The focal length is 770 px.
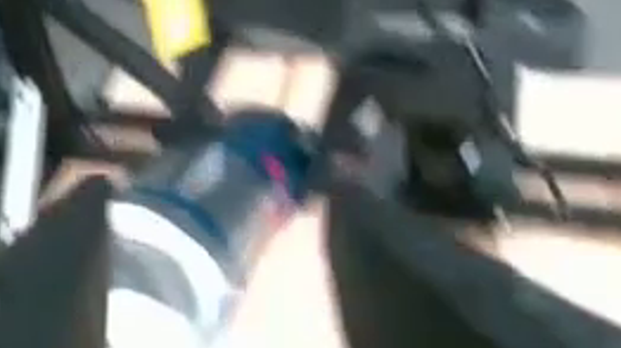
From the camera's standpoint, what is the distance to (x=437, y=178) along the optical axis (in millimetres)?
676

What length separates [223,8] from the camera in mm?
264

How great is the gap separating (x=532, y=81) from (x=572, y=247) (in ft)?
0.647

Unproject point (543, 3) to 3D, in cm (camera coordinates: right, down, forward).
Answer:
(7.6, -5.7, 26.5)

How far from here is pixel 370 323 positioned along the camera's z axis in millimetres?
95

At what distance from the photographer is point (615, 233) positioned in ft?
2.218

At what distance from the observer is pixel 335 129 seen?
0.290 m

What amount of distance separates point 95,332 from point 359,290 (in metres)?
0.032

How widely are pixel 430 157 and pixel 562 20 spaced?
1.330 ft

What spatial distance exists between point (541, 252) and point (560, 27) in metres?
0.428

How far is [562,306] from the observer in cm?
7.5

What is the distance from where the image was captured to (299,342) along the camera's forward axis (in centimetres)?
62.3

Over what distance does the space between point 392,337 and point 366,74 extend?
188mm

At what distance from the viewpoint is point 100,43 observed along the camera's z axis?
640 mm

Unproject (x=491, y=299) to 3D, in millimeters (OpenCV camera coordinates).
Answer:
(16, 11, 76)

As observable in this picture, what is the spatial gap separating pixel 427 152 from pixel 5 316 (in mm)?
616

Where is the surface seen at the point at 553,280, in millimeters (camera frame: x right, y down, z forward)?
(182, 79, 650)

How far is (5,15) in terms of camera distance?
624 millimetres
